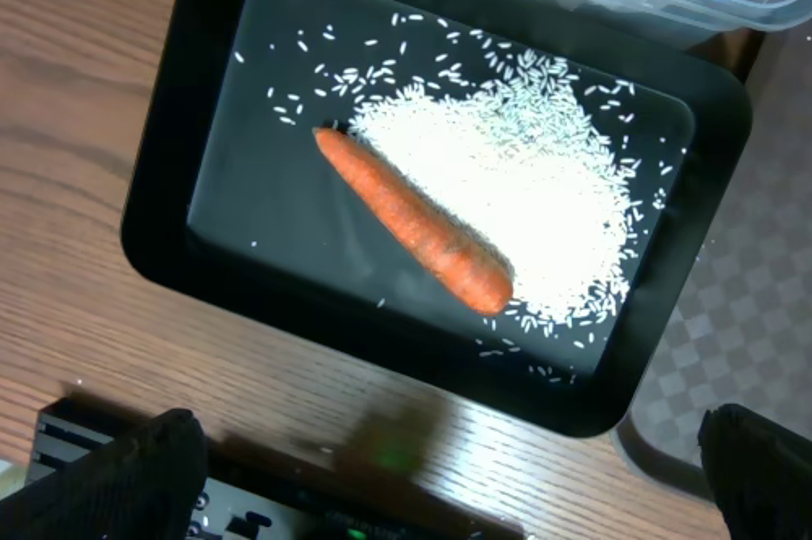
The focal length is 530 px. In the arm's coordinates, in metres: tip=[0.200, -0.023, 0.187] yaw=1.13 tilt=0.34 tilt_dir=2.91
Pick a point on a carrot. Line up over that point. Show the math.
Carrot: pixel (465, 266)
Going straight down, the gripper lands at: (472, 273)
Error right in the picture ~ -0.003 m
Error up in the picture ~ 0.003 m
Picture right, in the arm's axes = (cos(yaw), sin(yaw)) = (cos(1.13), sin(1.13)) = (0.427, 0.904)
Picture up, in the arm's axes = (-sin(yaw), cos(yaw)) = (-0.904, 0.427)
Move = error right * picture right + error up * picture up = -0.003 * (0.427, 0.904) + 0.003 * (-0.904, 0.427) = (-0.004, -0.001) m
Target = tip + move = (0.200, -0.023) + (-0.004, -0.001) = (0.196, -0.024) m
Length of the move = sqrt((-0.004)**2 + (-0.001)**2) = 0.004 m
Lined up before the move (within 0.02 m)? 0.004 < 0.02, so yes
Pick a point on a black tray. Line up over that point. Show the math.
Black tray: pixel (241, 201)
Going straight down, the gripper lands at: (472, 273)
Error right in the picture ~ -0.132 m
Error up in the picture ~ 0.034 m
Picture right, in the arm's axes = (cos(yaw), sin(yaw)) = (cos(1.13), sin(1.13)) = (0.427, 0.904)
Picture up, in the arm's axes = (-sin(yaw), cos(yaw)) = (-0.904, 0.427)
Move = error right * picture right + error up * picture up = -0.132 * (0.427, 0.904) + 0.034 * (-0.904, 0.427) = (-0.087, -0.105) m
Target = tip + move = (0.200, -0.023) + (-0.087, -0.105) = (0.113, -0.128) m
Length of the move = sqrt((-0.087)**2 + (-0.105)**2) = 0.136 m
Lined up before the move (within 0.02 m)? 0.136 >= 0.02, so no
